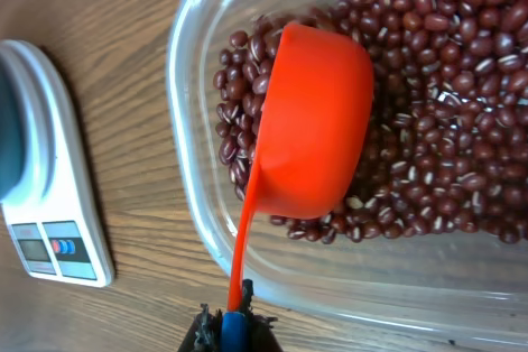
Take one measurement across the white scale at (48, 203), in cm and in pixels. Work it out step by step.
Physical size ≈ 21.3 cm
Edge pixels: (9, 41), (68, 282)
Size in pixels = √((68 - 9)² + (282 - 41)²) = 248 px
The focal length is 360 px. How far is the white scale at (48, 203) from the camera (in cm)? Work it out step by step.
Distance = focal length · physical size / size in pixels = 360 · 21.3 / 248 = 30.9 cm
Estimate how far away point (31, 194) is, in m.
0.300
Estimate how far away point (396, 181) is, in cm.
13.6
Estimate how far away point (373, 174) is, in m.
0.138
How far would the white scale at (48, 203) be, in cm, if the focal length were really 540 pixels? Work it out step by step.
Distance = focal length · physical size / size in pixels = 540 · 21.3 / 248 = 46.4 cm
